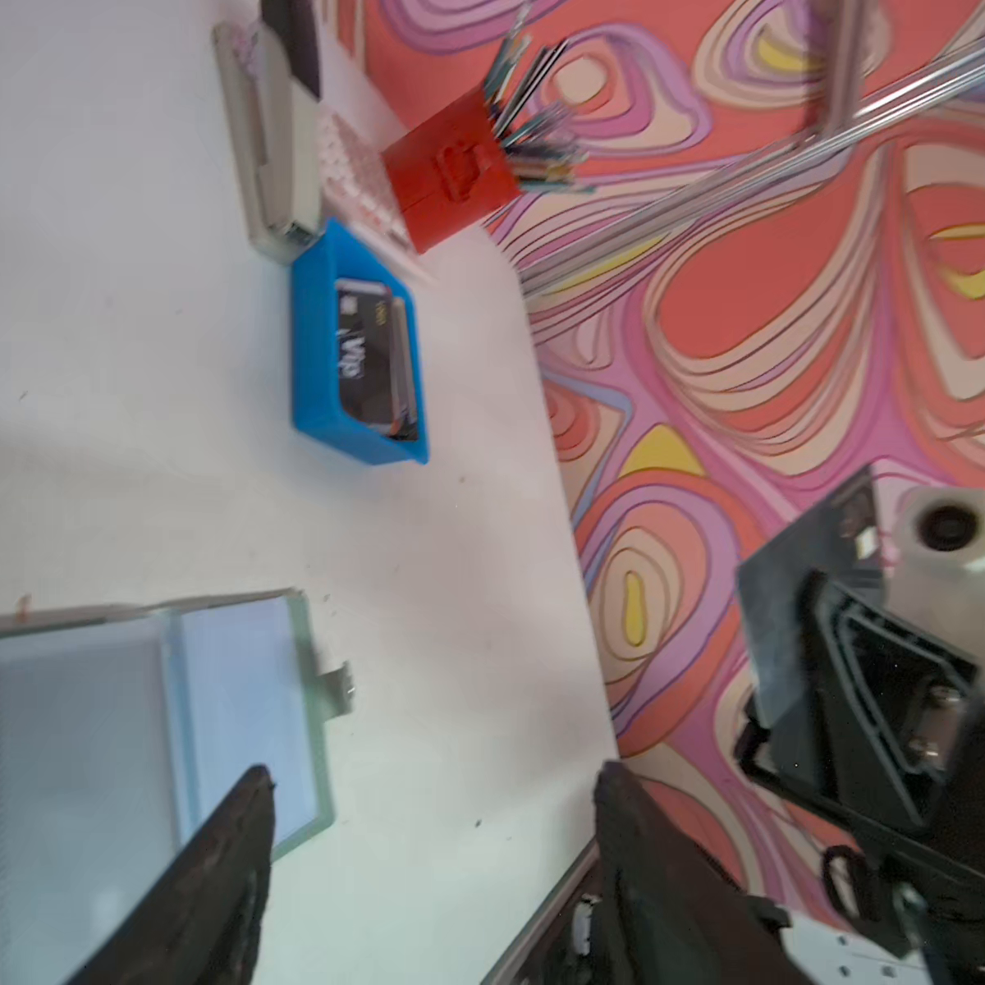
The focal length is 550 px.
### Can you tell how far the blue tray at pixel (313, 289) is from the camera?
Options: 32.6 cm | 17.2 cm | 61.7 cm | 9.1 cm
32.6 cm

### do i go right to grab the blue tray?
Options: Yes | No
No

### To aim at the blue tray, must I shift up or down in what my camera sees?
Options: down | up
up

